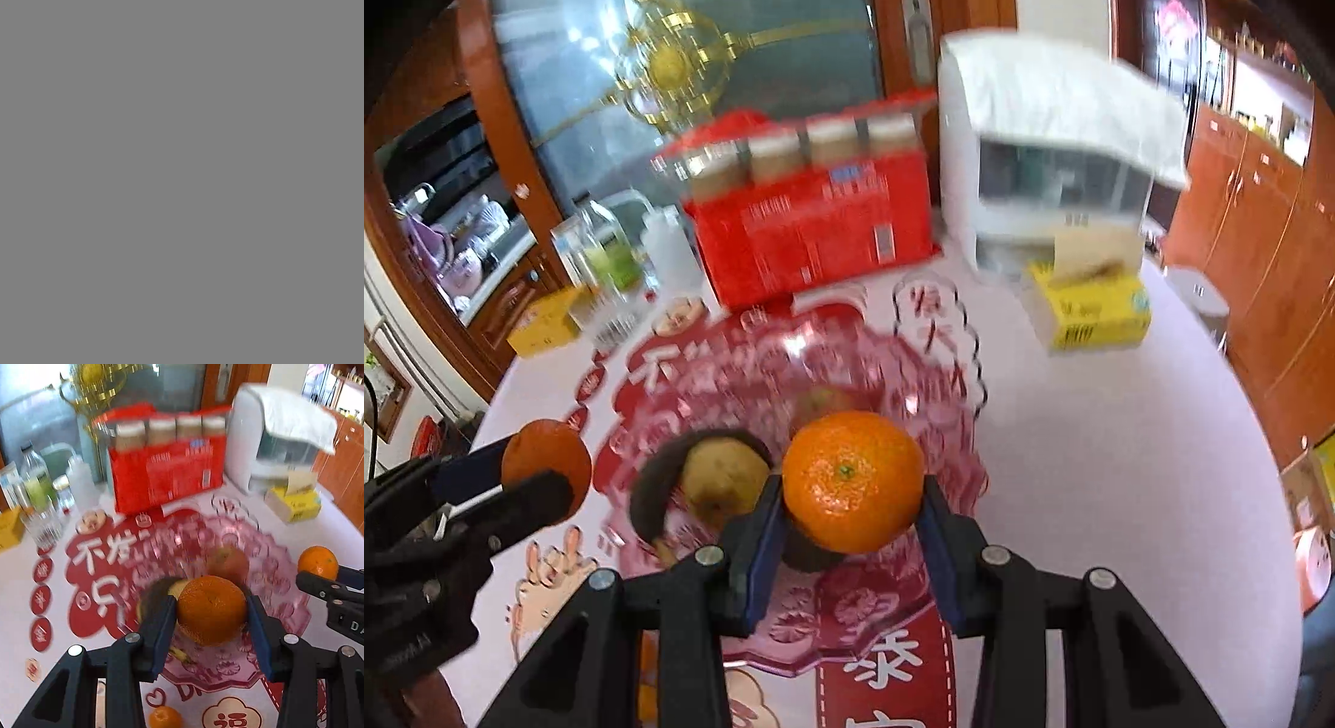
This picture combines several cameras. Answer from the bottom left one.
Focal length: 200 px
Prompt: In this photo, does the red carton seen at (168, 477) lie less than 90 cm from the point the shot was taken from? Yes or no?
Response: yes

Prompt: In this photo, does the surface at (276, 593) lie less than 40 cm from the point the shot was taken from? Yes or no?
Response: yes

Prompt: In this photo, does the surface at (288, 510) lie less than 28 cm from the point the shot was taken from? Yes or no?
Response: no

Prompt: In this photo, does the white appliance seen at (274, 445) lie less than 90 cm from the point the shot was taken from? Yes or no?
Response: yes

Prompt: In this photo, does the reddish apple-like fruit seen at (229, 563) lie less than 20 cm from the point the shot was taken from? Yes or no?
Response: no

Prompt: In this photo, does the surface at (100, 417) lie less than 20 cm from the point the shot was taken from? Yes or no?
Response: no

